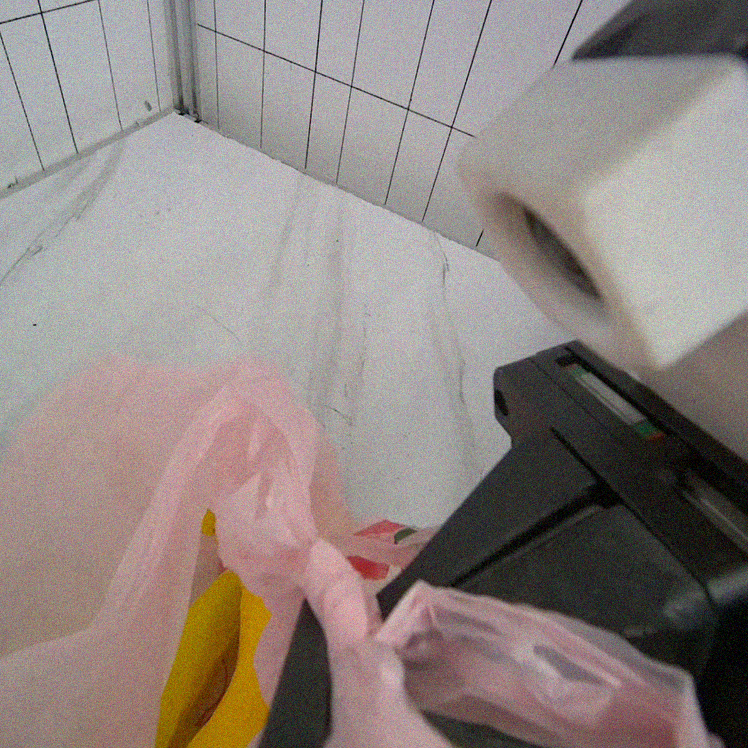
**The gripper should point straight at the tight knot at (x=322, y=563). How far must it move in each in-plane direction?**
0.0 inches to the right, then 0.4 inches up

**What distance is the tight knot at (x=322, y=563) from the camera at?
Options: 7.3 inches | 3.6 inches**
3.6 inches

